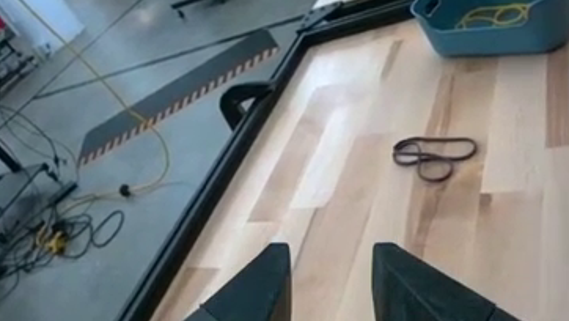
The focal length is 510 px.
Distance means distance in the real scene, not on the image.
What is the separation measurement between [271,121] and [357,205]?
0.218m

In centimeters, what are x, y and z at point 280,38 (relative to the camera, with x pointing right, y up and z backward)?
(-2.4, 76.8, -324.0)

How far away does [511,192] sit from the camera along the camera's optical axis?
371mm

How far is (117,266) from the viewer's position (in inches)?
84.53

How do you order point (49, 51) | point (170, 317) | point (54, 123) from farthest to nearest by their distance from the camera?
point (49, 51) → point (54, 123) → point (170, 317)

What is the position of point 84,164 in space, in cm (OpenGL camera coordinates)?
(-125.7, -2.5, -319.3)

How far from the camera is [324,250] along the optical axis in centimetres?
41.6

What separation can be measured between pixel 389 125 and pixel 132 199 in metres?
2.219

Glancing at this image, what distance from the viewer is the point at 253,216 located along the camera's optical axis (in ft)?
1.633

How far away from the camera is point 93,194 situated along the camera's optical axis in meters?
2.809

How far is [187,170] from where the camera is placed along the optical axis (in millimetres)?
2502

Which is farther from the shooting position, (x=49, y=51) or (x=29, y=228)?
(x=49, y=51)

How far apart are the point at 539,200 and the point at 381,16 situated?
0.393 metres

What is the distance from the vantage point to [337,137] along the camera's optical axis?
0.532 m

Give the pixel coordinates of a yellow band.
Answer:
(500, 14)

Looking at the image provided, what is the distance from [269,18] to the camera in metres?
3.612

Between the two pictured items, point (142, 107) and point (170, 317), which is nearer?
point (170, 317)

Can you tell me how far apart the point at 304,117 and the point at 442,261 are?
28.4 centimetres
